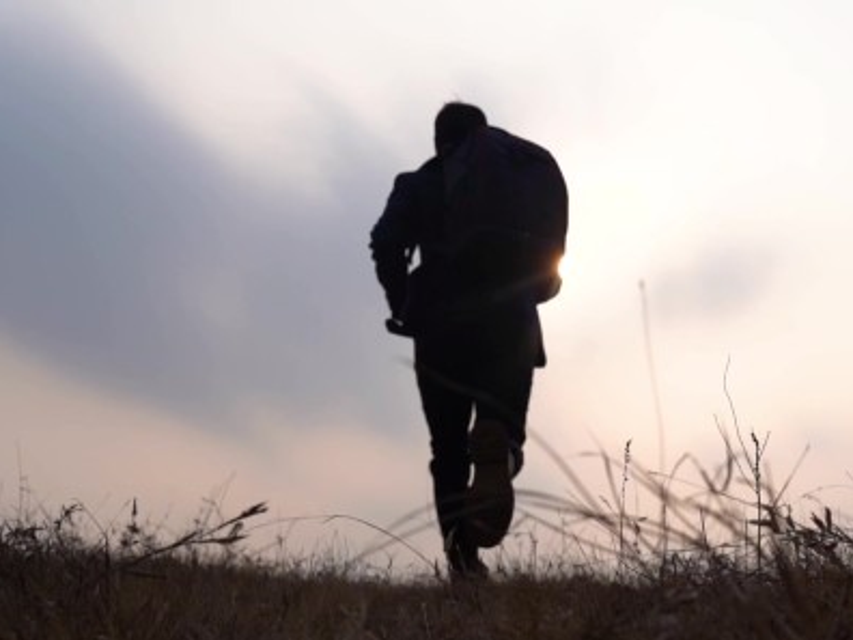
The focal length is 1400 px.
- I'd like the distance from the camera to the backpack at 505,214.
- about 477.3 cm
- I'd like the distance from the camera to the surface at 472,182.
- about 477.3 cm
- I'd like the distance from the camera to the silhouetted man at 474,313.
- about 486.1 cm
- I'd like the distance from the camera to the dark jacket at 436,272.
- about 492.9 cm
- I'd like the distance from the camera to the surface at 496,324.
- about 487.5 cm
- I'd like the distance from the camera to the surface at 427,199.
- about 494.3 cm
